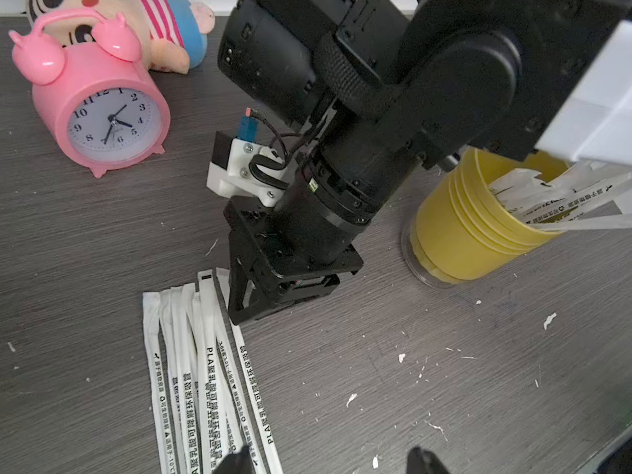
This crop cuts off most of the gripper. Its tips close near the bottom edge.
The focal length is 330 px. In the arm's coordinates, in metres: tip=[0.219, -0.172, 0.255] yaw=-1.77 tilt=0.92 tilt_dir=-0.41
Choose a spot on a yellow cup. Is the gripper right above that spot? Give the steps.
Yellow cup: at (462, 237)
Spot straight below the gripper: (256, 450)
Error right in the image ≈ 0.178 m
Error up in the image ≈ 0.178 m
Image right, in the arm's axes = (cos(yaw), sin(yaw)) = (cos(-1.77), sin(-1.77)) = (-0.198, -0.980)
Image up, in the arm's axes = (-sin(yaw), cos(yaw)) = (0.980, -0.198)
Move = error right · image right + error up · image up = 0.178 · (-0.198, -0.980) + 0.178 · (0.980, -0.198) = (0.139, -0.210) m
Target = tip + move = (0.219, -0.172) + (0.139, -0.210) = (0.358, -0.382) m
Distance to move = √(0.139² + (-0.210)²) = 0.252 m
Lined up (within 0.02 m)? 0.252 ≥ 0.02, so no
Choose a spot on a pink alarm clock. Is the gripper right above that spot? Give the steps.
Pink alarm clock: at (96, 96)
Spot straight below the gripper: (256, 450)
Error right in the image ≈ -0.165 m
Error up in the image ≈ 0.265 m
Image right, in the arm's axes = (cos(yaw), sin(yaw)) = (cos(-1.77), sin(-1.77)) = (-0.198, -0.980)
Image up, in the arm's axes = (-sin(yaw), cos(yaw)) = (0.980, -0.198)
Move = error right · image right + error up · image up = -0.165 · (-0.198, -0.980) + 0.265 · (0.980, -0.198) = (0.292, 0.109) m
Target = tip + move = (0.219, -0.172) + (0.292, 0.109) = (0.511, -0.063) m
Distance to move = √(0.292² + 0.109²) = 0.312 m
Lined up (within 0.02 m)? 0.312 ≥ 0.02, so no
